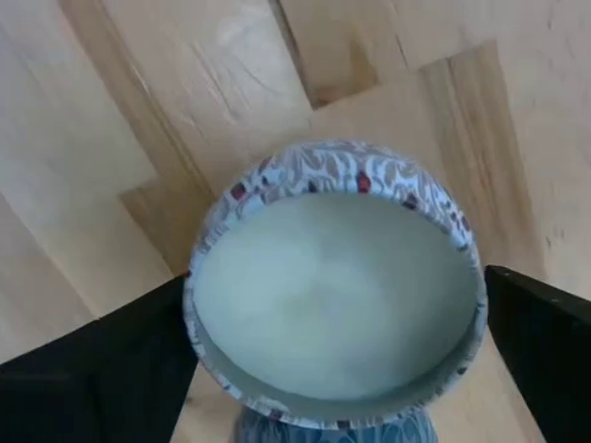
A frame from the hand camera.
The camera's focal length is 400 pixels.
- The spot at <249, 215> is how far from the camera (centimeters)? No need to be exact. Format: JSON
- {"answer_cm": 8}
- As seen in the photo, which lies farther from the camera: the spot at <223, 329> or the spot at <174, 214>? Format: JSON
- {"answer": "spot at <174, 214>"}
- What is the distance between the camera and the spot at <312, 241> (centimeters)? No need to be exact. Format: JSON
- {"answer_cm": 8}
- From where this photo was taken, how far away is the spot at <312, 400> (centimeters)? No need to be exact. Format: JSON
- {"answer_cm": 9}
